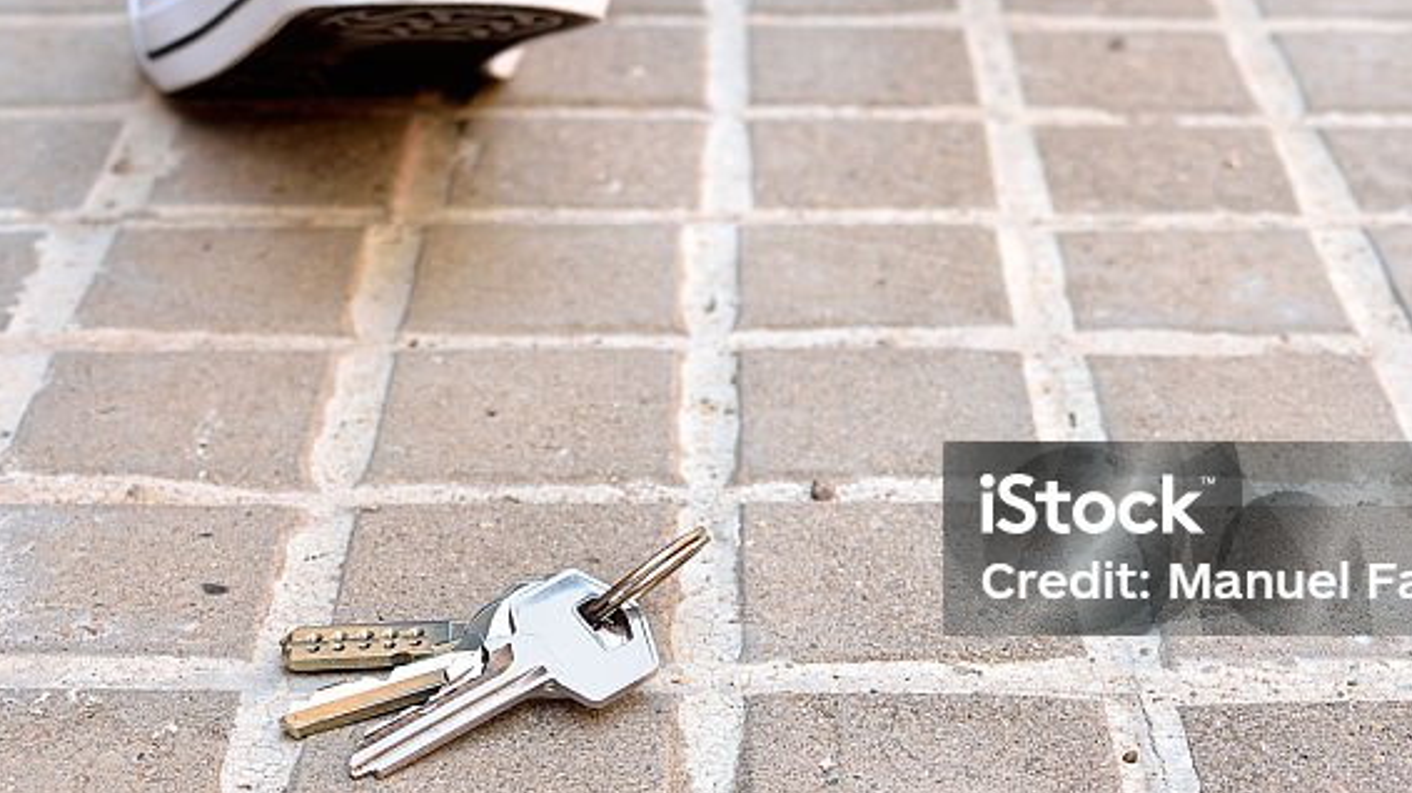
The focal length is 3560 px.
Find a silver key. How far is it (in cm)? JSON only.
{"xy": [522, 672], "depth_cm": 59.9}
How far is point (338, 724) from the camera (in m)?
0.598
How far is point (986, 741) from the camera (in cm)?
59.4
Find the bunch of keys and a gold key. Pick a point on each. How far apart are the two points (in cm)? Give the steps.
Bunch of keys: at (485, 662), depth ≈ 60.2 cm
Gold key: at (370, 644), depth ≈ 61.2 cm
Offset across the image ≈ 2.0 cm
Depth offset = 61.2 - 60.2 = 1.0 cm
Total distance = √(offset across the image² + depth offset²) = √(2.0² + 1.0²) = 2.2 cm
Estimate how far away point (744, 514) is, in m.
0.653
